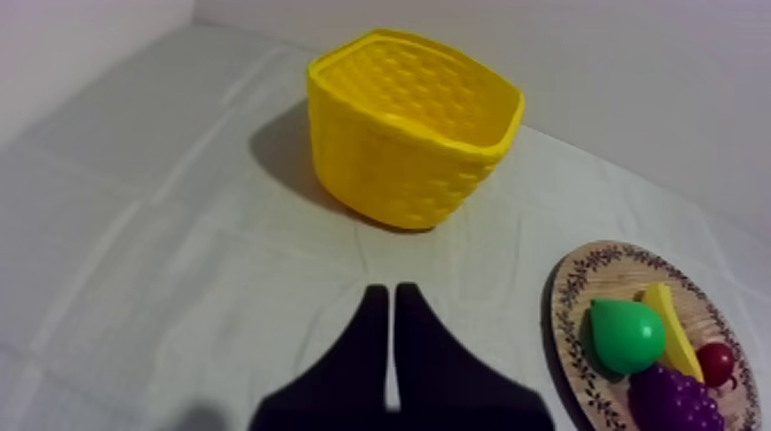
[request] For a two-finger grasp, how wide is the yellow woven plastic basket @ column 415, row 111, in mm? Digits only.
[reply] 175
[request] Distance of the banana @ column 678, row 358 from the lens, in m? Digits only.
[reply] 0.356
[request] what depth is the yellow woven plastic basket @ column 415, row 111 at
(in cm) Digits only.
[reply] 55.8
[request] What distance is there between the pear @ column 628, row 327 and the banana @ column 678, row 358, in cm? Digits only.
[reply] 8.9
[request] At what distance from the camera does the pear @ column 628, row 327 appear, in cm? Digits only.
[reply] 34.4
